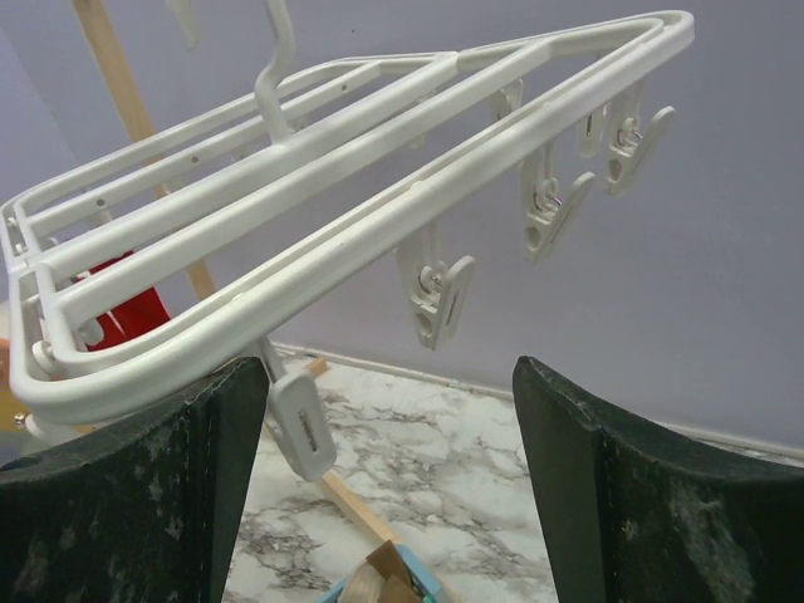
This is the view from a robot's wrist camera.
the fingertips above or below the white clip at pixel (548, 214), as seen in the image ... below
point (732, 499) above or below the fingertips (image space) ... below
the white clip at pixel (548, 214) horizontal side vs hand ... right
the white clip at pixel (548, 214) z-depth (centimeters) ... 21
